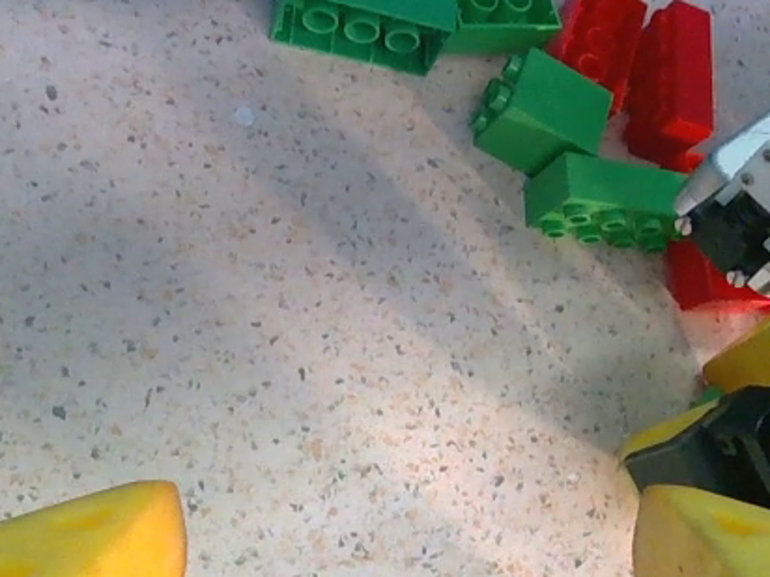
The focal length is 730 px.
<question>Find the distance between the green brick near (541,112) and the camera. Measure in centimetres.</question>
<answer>Maybe 26.8 centimetres.</answer>
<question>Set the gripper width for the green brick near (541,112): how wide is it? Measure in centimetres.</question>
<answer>It's about 4.6 centimetres across.</answer>
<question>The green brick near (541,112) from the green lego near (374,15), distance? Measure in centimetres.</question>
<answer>7.1 centimetres</answer>
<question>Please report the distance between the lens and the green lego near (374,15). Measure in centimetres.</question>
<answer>About 26.7 centimetres from the camera.</answer>
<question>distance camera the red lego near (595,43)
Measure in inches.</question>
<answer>Maybe 12.0 inches.</answer>
